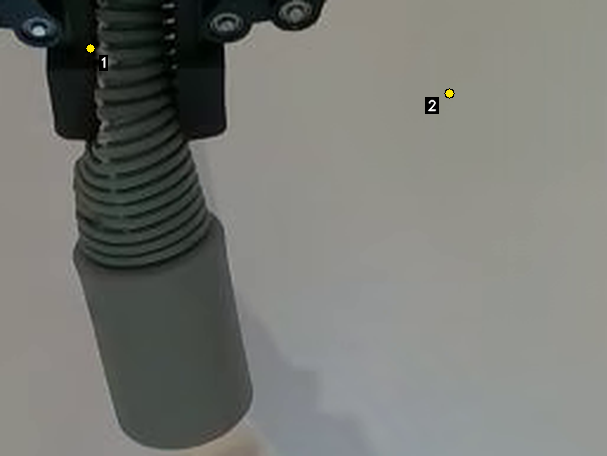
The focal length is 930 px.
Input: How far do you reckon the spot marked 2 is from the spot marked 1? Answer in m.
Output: 0.148 m
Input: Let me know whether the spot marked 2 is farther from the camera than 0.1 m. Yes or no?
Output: Yes
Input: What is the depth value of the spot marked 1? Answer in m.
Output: 0.156 m
